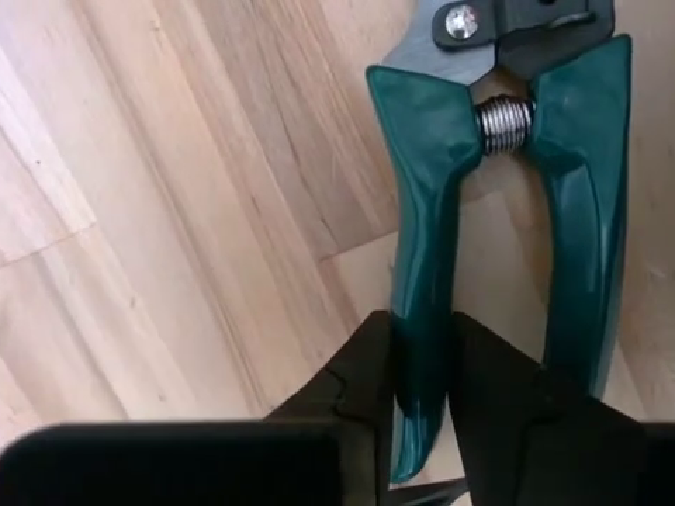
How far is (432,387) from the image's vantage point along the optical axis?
9.5 cm

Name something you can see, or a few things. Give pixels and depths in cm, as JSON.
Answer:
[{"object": "pruning shears", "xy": [429, 197], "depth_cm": 9.0}]

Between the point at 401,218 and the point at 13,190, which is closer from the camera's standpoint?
the point at 401,218

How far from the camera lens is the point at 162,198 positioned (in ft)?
0.376

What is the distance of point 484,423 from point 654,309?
60 millimetres

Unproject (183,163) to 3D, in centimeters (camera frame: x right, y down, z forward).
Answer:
(-3.6, -2.1, 11.2)

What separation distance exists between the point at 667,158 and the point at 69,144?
13.8 cm

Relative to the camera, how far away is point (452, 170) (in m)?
0.088

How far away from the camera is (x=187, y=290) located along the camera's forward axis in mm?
119

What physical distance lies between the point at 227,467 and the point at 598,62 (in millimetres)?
88

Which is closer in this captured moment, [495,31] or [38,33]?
[495,31]

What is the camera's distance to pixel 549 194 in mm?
89

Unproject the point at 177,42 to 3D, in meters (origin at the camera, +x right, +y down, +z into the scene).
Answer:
(-0.035, -0.047, 0.105)

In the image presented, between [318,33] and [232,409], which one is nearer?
[318,33]

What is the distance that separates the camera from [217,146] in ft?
0.359

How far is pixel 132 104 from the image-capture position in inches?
4.35

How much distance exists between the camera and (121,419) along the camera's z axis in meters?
0.131
